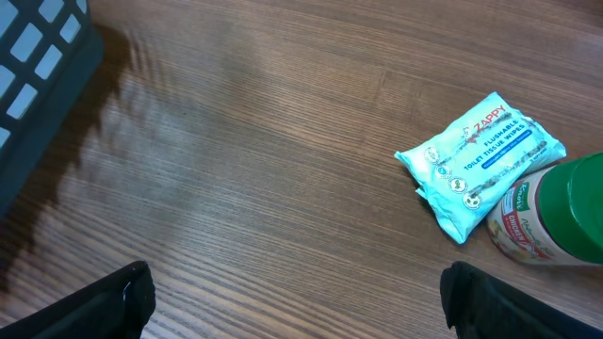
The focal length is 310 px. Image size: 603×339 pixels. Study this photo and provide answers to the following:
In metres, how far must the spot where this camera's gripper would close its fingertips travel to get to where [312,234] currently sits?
0.159

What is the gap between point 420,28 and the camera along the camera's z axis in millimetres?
319

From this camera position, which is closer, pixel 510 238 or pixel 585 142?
pixel 510 238

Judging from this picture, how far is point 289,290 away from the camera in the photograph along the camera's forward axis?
0.787 feet

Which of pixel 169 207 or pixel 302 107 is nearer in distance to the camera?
pixel 169 207

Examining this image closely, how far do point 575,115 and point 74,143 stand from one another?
1.538ft

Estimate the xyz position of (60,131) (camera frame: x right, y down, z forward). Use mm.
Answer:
(-222, -36, 279)

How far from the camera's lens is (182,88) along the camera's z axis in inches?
11.55

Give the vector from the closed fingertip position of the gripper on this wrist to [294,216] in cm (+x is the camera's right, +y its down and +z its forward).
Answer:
(-0.5, 0.5, 16.3)

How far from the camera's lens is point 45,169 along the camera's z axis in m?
0.267

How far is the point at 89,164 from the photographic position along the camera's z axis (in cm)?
26.9

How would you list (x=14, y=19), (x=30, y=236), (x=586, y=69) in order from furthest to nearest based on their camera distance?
1. (x=586, y=69)
2. (x=30, y=236)
3. (x=14, y=19)

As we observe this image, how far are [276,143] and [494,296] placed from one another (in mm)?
222

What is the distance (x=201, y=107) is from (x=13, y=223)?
18.2 centimetres

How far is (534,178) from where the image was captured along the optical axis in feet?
0.683

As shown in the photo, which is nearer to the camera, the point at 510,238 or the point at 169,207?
the point at 510,238

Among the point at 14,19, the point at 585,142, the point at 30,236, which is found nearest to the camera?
the point at 14,19

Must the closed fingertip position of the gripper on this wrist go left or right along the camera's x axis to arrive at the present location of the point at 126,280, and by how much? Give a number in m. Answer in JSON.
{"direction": "left", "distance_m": 0.047}

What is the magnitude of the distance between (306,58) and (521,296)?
27.9 centimetres

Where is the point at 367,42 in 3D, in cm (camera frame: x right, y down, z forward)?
(6.8, -13.1, 31.3)

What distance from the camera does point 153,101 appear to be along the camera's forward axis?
28.9 centimetres

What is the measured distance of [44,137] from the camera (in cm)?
26.5

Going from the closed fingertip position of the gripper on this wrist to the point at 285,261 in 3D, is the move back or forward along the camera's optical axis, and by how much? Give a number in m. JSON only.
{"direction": "forward", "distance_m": 0.151}

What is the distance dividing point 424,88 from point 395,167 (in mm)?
89

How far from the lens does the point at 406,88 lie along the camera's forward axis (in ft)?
0.972

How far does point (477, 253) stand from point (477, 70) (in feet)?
0.592

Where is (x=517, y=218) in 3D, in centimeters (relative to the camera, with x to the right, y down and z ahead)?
(15.1, 3.4, 21.3)
